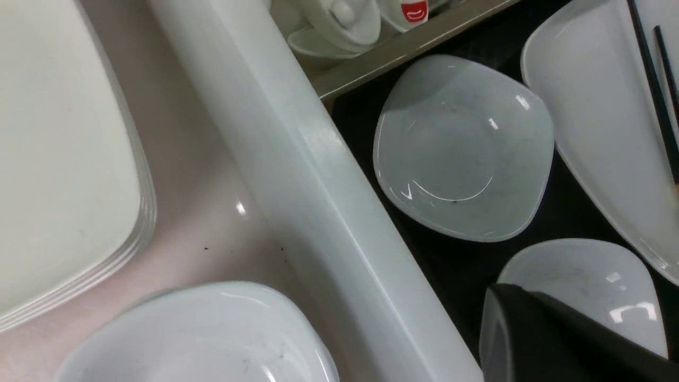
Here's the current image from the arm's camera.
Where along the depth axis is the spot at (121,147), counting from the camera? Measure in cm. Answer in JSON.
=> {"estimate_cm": 26.1}
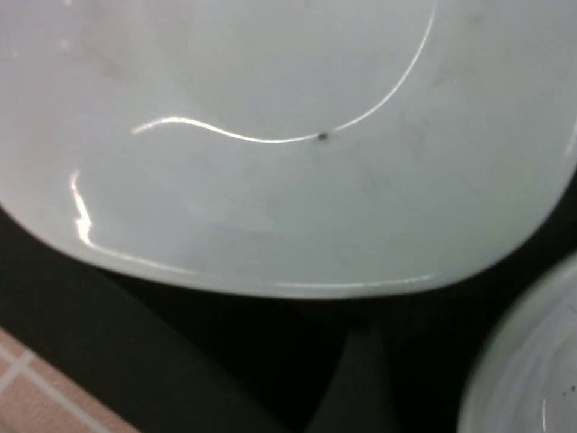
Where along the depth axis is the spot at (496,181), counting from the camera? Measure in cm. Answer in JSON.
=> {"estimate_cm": 11.0}
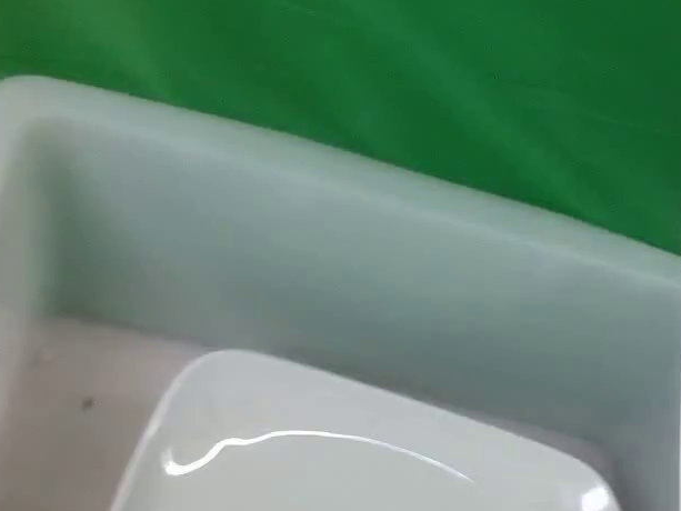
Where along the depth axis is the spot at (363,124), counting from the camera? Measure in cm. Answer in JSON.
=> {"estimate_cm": 46.5}
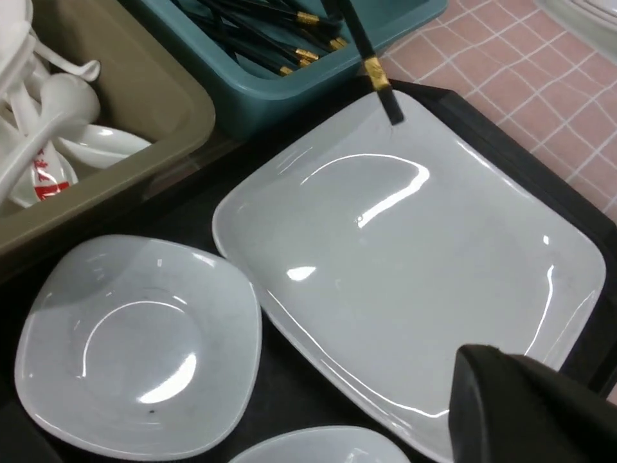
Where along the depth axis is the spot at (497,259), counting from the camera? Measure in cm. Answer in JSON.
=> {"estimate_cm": 44.5}
